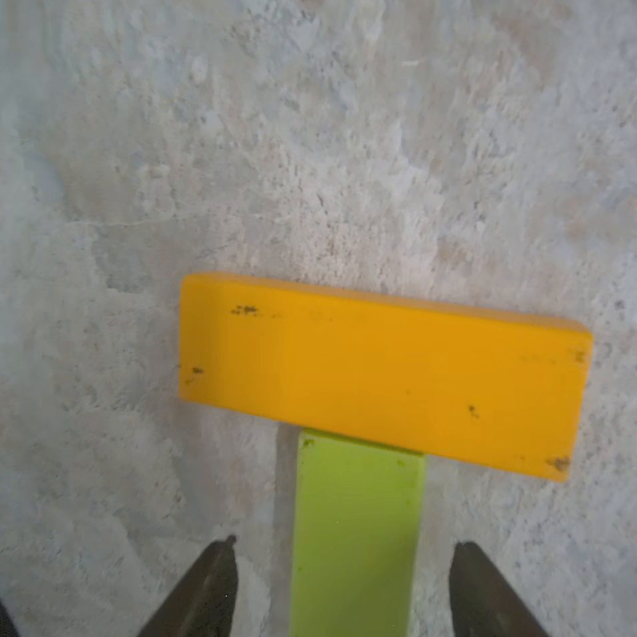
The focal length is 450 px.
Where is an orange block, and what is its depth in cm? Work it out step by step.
Location: (450, 381)
Edge pixels: (180, 324), (580, 403)
Apparent size = √((580 − 180)² + (403 − 324)²) = 408 px
Actual size ≈ 8.8 cm
Depth = focal length × actual size / apparent size = 450 × 8.8 / 408 = 9.7 cm
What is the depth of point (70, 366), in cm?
13.5
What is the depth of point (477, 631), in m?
0.073
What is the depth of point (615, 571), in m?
0.104
